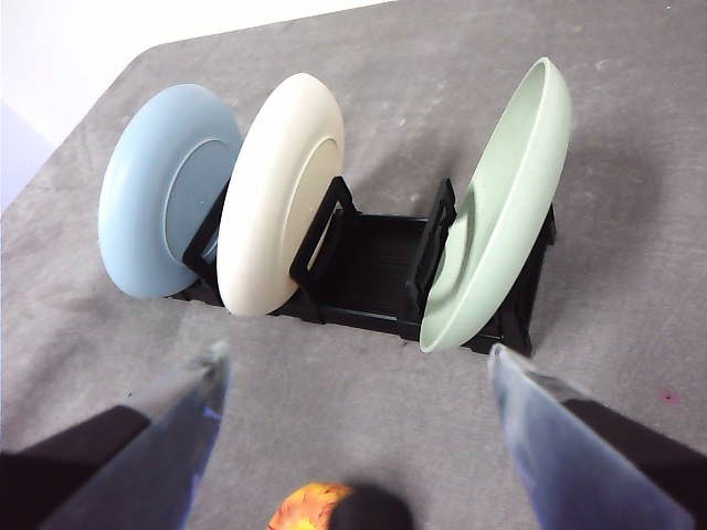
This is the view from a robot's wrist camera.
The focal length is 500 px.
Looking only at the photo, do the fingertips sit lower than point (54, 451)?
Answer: no
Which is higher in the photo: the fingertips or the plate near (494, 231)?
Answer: the plate near (494, 231)
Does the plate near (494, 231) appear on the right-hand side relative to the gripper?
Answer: yes
